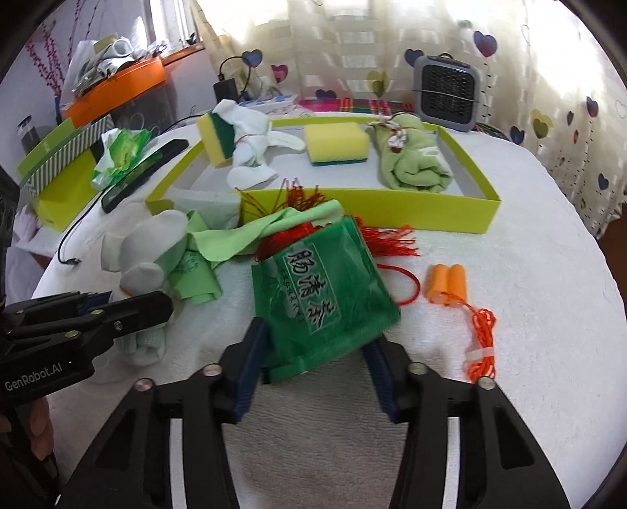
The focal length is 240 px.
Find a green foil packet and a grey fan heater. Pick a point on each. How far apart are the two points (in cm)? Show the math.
Green foil packet: pixel (321, 290), depth ≈ 10.5 cm
Grey fan heater: pixel (447, 92), depth ≈ 27.4 cm
Offset across the image ≈ 36.3 cm
Depth offset = 27.4 - 10.5 = 16.9 cm
Straight-line distance = sqrt(offset across the image^2 + depth offset^2) = sqrt(36.3^2 + 16.9^2) = 40.0 cm
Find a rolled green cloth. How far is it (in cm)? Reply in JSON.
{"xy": [415, 165], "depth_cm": 15.3}
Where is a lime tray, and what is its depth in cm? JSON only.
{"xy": [392, 204], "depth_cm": 14.2}
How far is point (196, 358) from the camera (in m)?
0.116
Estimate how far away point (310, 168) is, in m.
0.214
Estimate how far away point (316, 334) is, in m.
0.099
